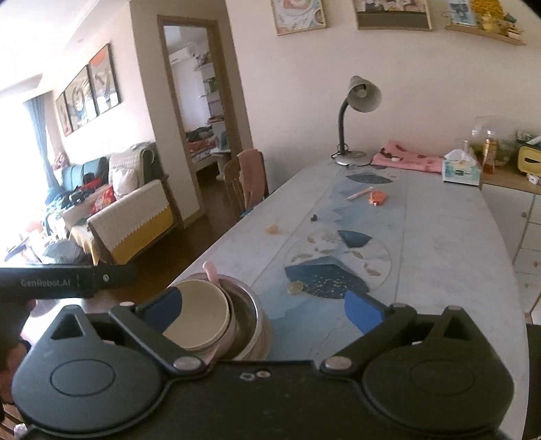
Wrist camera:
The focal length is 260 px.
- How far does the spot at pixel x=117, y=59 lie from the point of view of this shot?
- Around 179 cm
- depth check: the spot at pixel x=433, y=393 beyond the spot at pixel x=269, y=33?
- Nope
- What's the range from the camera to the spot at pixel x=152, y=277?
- Around 184 cm
